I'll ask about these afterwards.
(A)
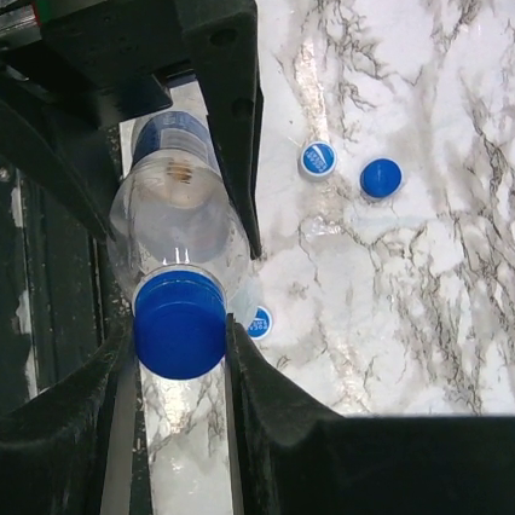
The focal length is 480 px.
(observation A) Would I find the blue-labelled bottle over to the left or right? Left.
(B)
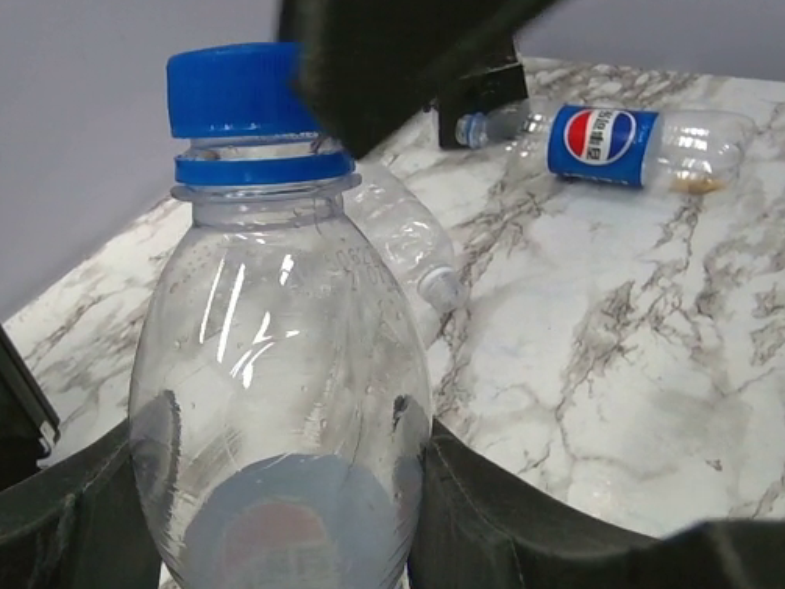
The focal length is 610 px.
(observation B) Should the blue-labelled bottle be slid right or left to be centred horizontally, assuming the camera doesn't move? Left.
